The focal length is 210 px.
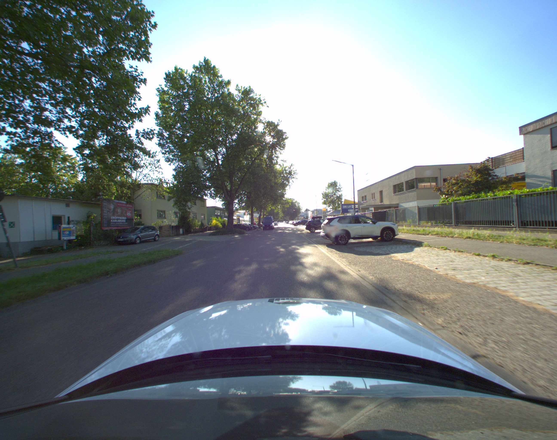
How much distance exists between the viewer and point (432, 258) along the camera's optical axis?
6.47 m

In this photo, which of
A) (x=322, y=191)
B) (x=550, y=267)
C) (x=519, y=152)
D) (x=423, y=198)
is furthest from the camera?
(x=322, y=191)

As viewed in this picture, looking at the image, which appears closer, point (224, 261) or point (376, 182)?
point (224, 261)

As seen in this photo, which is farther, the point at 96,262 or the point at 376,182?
the point at 376,182

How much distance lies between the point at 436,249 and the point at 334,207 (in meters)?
63.2

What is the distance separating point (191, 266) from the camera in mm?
6919

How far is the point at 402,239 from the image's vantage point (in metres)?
11.7

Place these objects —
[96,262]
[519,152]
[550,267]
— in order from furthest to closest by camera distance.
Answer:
1. [519,152]
2. [96,262]
3. [550,267]

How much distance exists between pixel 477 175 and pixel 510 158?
18.8 ft

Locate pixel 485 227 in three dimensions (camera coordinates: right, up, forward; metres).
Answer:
(12.90, -0.53, 13.25)

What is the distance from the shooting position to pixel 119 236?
57.3 feet

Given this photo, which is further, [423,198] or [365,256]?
[423,198]

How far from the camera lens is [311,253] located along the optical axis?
900 cm

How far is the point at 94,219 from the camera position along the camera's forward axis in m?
18.9

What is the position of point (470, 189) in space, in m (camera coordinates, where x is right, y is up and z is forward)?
(14.39, 2.20, 15.92)

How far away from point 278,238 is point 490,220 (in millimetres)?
14486

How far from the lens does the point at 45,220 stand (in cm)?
1488

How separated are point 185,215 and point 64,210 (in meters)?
12.2

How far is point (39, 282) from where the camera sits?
15.7ft

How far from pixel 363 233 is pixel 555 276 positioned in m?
7.98

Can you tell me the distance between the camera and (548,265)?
4991 mm

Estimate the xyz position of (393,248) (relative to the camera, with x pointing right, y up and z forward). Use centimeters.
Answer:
(492, -128, 924)

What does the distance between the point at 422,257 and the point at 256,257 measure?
5.78 meters
